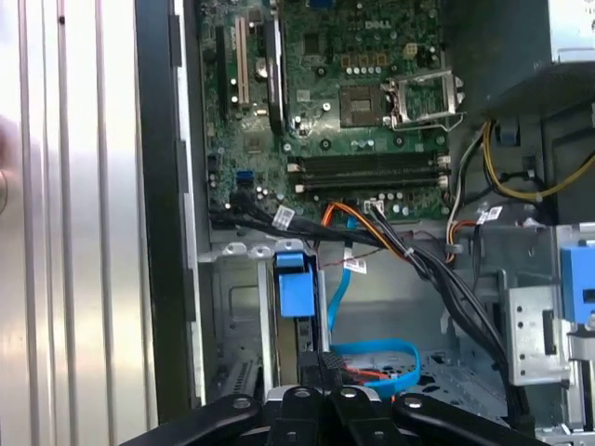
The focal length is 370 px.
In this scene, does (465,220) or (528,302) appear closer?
(528,302)

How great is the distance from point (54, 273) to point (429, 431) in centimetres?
40.8

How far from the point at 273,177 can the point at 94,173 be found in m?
0.194

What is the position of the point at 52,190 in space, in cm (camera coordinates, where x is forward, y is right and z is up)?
(39.0, -26.0, 4.1)

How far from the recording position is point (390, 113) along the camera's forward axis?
1.229 feet

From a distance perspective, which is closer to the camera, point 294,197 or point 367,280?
point 294,197

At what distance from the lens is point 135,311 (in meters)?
0.388

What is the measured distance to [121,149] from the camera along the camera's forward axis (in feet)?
1.284

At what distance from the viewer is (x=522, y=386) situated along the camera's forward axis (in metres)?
0.248

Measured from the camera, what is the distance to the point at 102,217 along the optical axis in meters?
0.390

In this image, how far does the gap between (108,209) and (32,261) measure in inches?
3.85

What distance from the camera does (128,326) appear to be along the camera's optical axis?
38.8cm

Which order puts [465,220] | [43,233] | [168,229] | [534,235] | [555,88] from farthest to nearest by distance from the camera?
1. [43,233]
2. [465,220]
3. [555,88]
4. [534,235]
5. [168,229]

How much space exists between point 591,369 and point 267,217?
0.246m

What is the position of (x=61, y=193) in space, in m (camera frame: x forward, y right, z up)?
(0.390, -0.250, 0.037)

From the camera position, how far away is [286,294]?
0.234 m

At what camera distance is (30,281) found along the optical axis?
38.7cm

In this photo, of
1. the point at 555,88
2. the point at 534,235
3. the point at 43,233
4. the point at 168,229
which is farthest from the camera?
the point at 43,233

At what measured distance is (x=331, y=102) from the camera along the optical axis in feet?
1.234

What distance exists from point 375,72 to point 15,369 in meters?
0.488

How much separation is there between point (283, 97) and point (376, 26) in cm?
15.2

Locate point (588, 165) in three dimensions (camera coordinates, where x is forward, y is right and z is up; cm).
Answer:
(31.3, 25.2, 5.4)
